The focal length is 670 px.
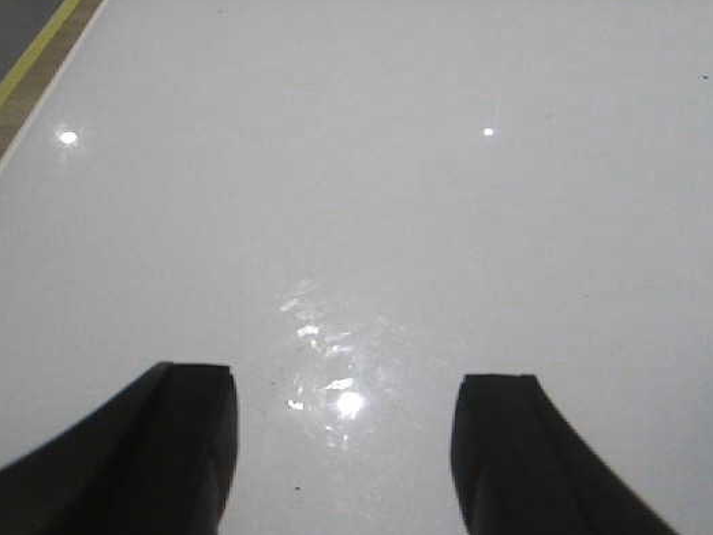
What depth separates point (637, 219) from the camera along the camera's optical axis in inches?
19.98

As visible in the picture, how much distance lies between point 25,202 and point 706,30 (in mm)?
663

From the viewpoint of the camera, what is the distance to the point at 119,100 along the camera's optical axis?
0.630 meters

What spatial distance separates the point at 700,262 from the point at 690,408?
0.123 meters

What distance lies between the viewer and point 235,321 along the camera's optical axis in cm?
45.4

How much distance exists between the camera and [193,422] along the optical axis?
0.099m

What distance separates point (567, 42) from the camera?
2.214ft

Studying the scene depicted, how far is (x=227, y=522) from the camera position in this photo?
0.365 metres

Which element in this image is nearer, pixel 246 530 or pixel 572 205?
pixel 246 530

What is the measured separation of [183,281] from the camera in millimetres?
479

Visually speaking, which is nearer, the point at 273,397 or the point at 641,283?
the point at 273,397

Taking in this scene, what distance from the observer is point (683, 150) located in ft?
1.834

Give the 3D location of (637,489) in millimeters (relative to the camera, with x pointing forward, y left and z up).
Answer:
(372, -153, -121)

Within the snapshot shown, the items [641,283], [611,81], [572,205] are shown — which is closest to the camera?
[641,283]

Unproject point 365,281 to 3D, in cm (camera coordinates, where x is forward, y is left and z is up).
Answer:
(47.4, -0.6, -1.0)

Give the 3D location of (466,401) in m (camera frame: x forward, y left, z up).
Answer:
(0.105, -0.017, -0.021)

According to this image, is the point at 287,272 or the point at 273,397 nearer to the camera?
the point at 273,397

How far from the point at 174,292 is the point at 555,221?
28.6 cm

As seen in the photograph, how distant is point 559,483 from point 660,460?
33.7 centimetres

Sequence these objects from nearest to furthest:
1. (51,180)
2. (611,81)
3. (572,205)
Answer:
1. (572,205)
2. (51,180)
3. (611,81)

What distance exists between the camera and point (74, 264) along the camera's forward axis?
493 millimetres

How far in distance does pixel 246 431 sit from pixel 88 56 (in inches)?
18.47

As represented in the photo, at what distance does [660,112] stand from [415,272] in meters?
0.288
